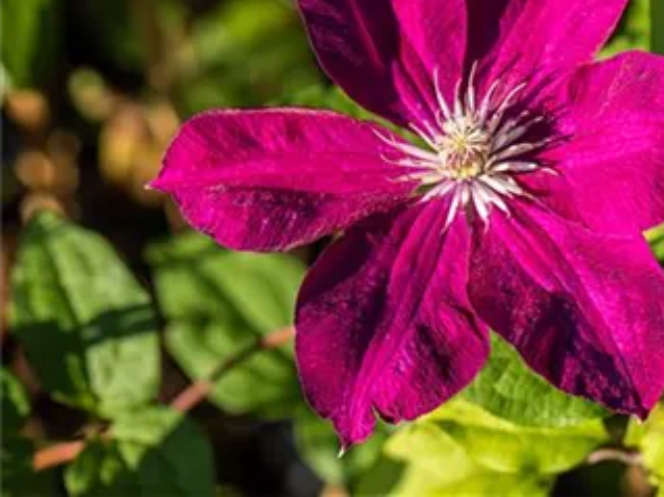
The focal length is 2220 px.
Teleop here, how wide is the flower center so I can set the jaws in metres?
It's about 0.033 m across.
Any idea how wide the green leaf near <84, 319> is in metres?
It measures about 0.032 m.
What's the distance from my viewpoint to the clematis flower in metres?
0.488 m.
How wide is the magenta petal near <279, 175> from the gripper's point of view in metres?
About 0.030 m across.
